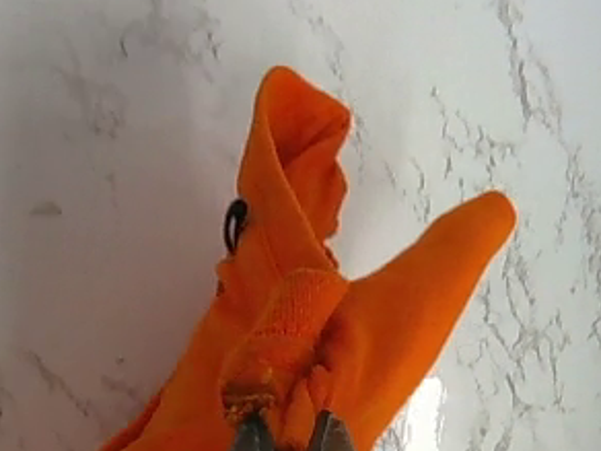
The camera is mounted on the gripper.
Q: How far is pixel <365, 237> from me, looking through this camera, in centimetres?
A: 35.6 centimetres
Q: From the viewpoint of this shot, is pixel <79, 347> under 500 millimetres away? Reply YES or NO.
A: YES
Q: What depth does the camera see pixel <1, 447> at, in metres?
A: 0.287 metres
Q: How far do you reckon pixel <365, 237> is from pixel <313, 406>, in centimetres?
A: 21.5 centimetres
